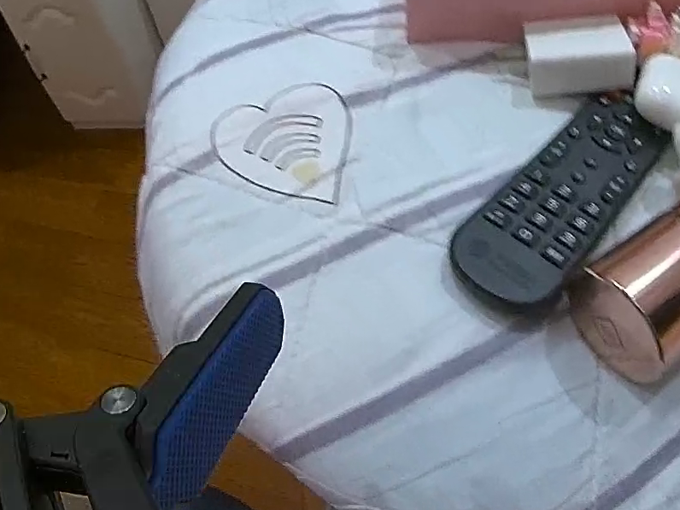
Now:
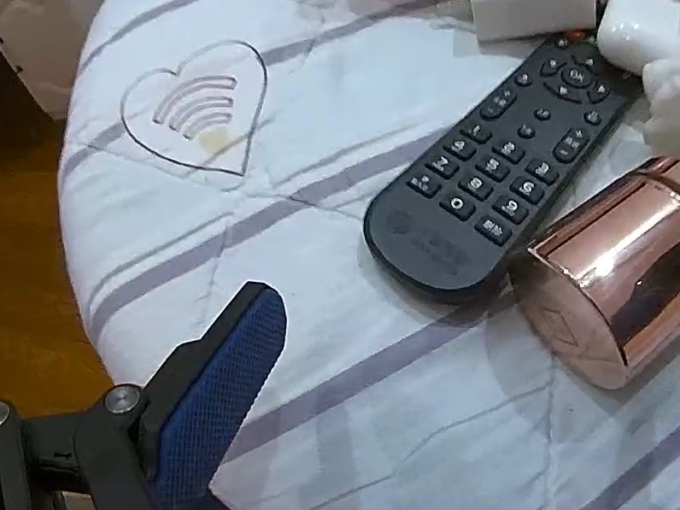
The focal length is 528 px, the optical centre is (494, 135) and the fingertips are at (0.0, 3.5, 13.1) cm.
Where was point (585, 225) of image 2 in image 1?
[629, 252]
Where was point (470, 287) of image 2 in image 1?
[538, 301]
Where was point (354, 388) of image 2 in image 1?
[439, 382]
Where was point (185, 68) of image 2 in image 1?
[273, 105]
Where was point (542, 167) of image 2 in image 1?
[591, 206]
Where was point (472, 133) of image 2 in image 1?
[535, 177]
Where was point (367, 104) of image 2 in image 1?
[442, 147]
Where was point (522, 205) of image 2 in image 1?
[576, 236]
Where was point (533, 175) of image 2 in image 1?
[584, 212]
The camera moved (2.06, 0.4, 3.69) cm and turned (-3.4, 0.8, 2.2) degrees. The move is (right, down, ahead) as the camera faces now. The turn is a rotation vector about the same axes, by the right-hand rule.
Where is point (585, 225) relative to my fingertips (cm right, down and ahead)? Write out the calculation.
Match in image 1: (629, 252)
Lens distortion: too large to triangulate
Depth by eye ≈ 13.0 cm
Right of the camera = (x - centre x) * depth / focal length = (585 - 494) * 13.0 / 528 = 2.2 cm
Down from the camera = (y - centre y) * depth / focal length = (225 - 135) * 13.0 / 528 = 2.2 cm
From the fingertips = (right, down, depth) - fingertips = (2.2, 2.2, 13.0) - (0.0, 3.5, 13.1) = (2.2, -1.3, -0.1) cm
Would closing now pinch that exact spot? maybe
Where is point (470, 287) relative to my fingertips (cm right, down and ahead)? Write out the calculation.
Match in image 1: (538, 301)
Lens distortion: small
Corrected for the turn = (538, 301) rotated by (3.4, -0.8, -2.2) degrees = (536, 265)
Disparity in x = 536 - 470 = 66 px
Pixels from centre = 536 - 494 = 42 px
Depth = (focal length * move right - pixels from centre * move ahead) / disparity = (528 * 2.06 - 42 * 3.69) / 66 = (1087.68 - 154.98) / 66 = 932.7 / 66 = 14.1 cm
Right of the camera = (x - centre x) * depth / focal length = (470 - 494) * 14.1 / 528 = -0.6 cm
Down from the camera = (y - centre y) * depth / focal length = (287 - 135) * 14.1 / 528 = 4.1 cm
From the fingertips = (right, down, depth) - fingertips = (-0.6, 4.1, 14.1) - (0.0, 3.5, 13.1) = (-0.6, 0.6, 1.0) cm
Would closing now pinch that exact spot? maybe
